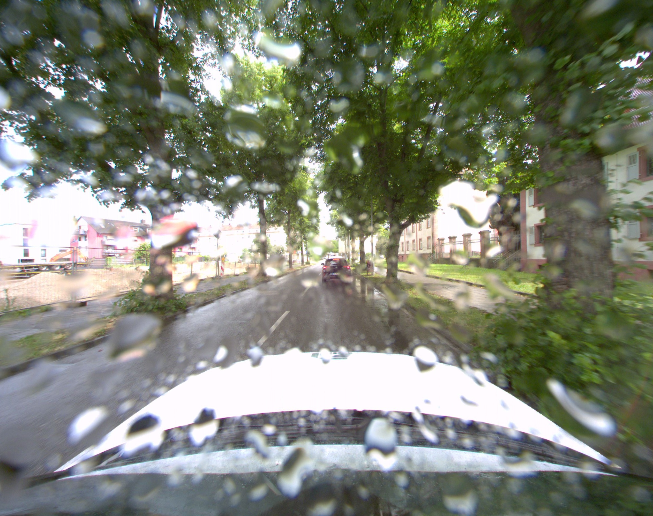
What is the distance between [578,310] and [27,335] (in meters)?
9.71

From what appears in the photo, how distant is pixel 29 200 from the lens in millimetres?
8845

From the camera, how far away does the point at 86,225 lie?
67.1m

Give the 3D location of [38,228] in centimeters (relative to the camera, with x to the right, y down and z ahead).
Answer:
(-8481, -860, 7473)

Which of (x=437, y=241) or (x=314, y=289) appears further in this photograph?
(x=437, y=241)

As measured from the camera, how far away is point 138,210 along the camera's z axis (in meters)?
7.15

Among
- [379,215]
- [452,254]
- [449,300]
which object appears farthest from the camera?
[452,254]

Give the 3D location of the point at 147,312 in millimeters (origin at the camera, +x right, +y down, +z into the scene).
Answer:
(-5025, 1506, 7114)

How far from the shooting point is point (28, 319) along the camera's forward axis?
7048mm

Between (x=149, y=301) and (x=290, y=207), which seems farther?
(x=290, y=207)

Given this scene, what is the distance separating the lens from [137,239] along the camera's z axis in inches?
2956

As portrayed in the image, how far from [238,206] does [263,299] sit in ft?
37.3

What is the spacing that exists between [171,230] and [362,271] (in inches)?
731

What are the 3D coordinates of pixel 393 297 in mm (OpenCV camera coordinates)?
(2521, 1446, 9420)

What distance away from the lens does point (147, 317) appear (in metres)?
6.94

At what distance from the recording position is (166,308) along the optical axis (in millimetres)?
7514

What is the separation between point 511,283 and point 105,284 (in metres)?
46.5

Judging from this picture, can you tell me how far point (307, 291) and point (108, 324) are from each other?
283 inches

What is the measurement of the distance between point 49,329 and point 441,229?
3985cm

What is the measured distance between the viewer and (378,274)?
22195 millimetres

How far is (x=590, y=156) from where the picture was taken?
2890 millimetres

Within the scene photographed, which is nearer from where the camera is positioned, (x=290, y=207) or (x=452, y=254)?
(x=290, y=207)

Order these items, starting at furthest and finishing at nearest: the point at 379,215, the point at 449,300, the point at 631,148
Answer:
1. the point at 379,215
2. the point at 449,300
3. the point at 631,148
